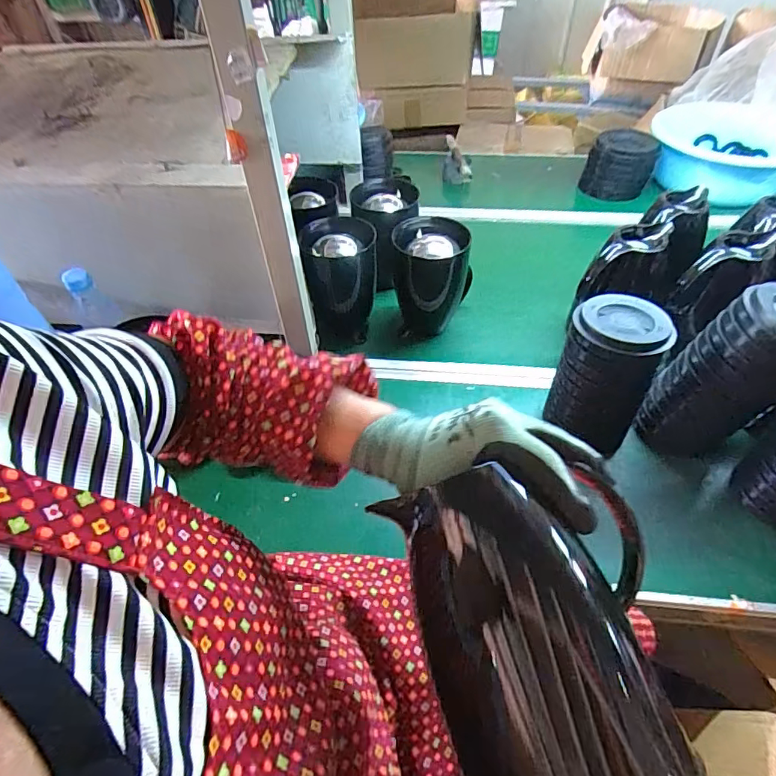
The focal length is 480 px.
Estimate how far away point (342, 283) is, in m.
0.790
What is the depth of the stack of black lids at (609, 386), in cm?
67.5
